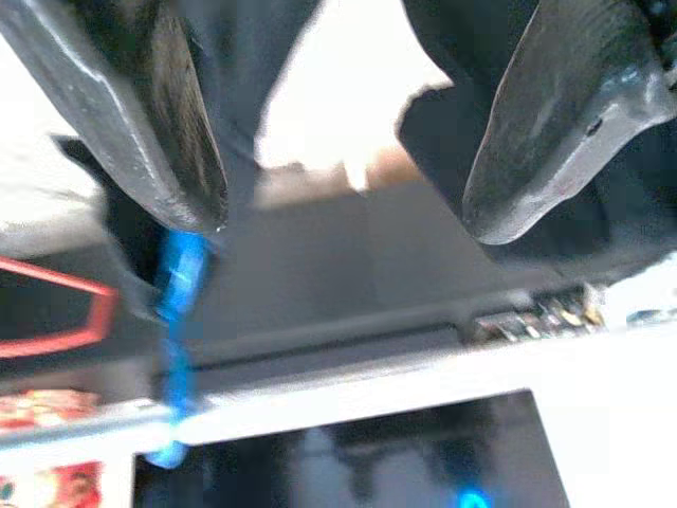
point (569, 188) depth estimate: 7cm
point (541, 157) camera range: 7cm
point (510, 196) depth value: 8cm
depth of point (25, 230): 85cm
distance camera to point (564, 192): 7cm
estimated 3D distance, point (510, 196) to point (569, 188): 1cm
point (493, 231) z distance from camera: 10cm
